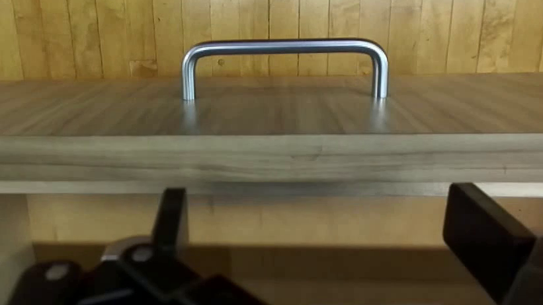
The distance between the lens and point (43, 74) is 39 in.
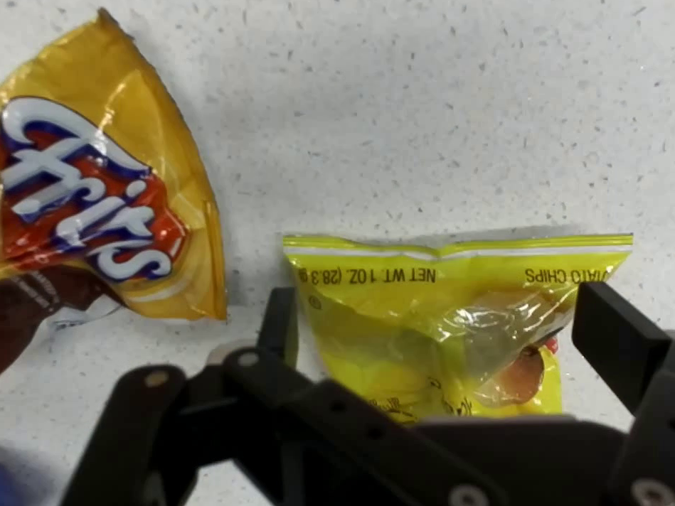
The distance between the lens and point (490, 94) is 8 in.
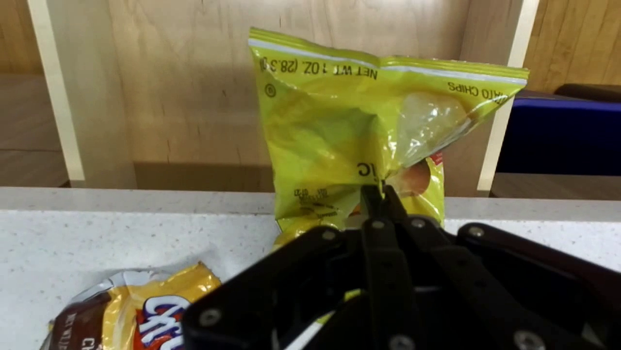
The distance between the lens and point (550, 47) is 41 in.
